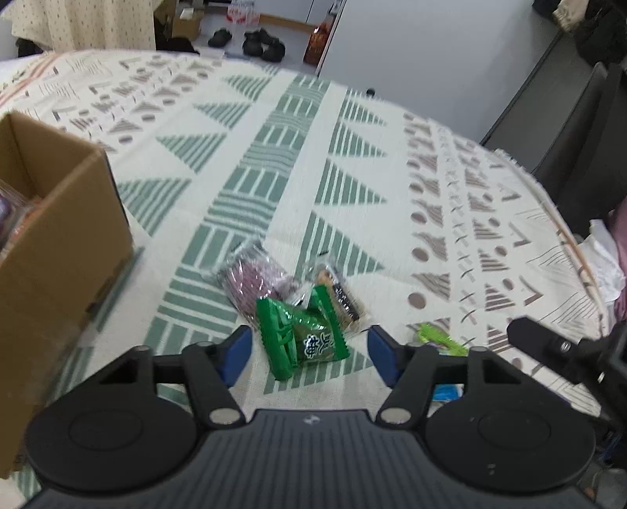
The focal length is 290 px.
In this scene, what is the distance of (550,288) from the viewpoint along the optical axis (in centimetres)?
26.7

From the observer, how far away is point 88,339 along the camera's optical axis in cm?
14.1

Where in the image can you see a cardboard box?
[59, 243]

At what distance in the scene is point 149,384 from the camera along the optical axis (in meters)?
0.07

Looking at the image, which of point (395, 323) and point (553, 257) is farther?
point (553, 257)

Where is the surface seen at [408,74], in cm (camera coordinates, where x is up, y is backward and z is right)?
(86.7, -110.1, 45.6)

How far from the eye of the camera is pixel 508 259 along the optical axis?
11.03 inches

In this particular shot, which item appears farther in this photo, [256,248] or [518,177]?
[518,177]

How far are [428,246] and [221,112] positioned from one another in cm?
27.3

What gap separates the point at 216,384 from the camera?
2.82 inches

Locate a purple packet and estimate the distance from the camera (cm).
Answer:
[253, 280], 17.4 cm

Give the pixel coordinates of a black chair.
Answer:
(580, 157)

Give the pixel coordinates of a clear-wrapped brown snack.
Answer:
(337,292)

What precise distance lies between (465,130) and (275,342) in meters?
1.53

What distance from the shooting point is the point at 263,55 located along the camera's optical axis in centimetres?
133.0

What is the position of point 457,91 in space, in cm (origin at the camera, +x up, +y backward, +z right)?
(80.3, -108.6, 70.2)

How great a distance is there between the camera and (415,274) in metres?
0.24

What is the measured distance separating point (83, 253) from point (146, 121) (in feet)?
0.74

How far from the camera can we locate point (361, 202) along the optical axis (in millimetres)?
267

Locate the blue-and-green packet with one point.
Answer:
(439, 339)

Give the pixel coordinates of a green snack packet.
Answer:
(302,333)

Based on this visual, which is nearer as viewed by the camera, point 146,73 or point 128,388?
point 128,388

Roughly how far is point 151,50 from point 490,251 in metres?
0.93
